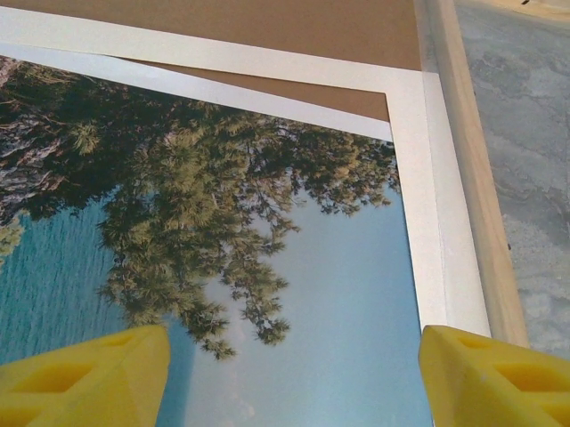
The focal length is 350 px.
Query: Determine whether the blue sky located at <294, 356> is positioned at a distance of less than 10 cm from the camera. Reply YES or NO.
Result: NO.
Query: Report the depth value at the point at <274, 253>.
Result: 20.1 cm.
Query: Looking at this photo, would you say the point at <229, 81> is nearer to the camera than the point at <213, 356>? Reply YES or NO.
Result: NO.
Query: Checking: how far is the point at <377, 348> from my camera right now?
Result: 19.9 cm.
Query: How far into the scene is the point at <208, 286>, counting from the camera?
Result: 18.6 cm.
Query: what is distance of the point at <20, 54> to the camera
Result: 19.9 cm.
